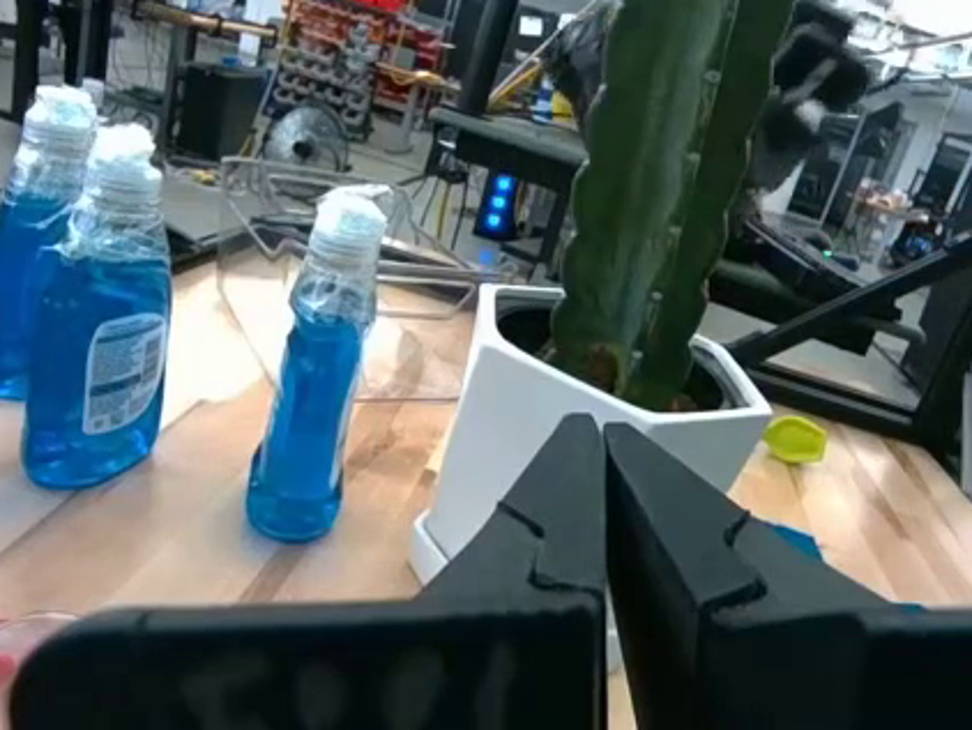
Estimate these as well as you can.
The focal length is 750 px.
### Splitting the picture with one vertical line so the blue bottle seen at (90, 427) and the white cap seen at (346, 233) land on different sides, which side gets the blue bottle seen at (90, 427): right or left?
Left.

### Put a dot at the midpoint of the white cap seen at (346, 233) and the blue bottle seen at (90, 427): is the blue bottle seen at (90, 427) to the dot's left or right?
Left.

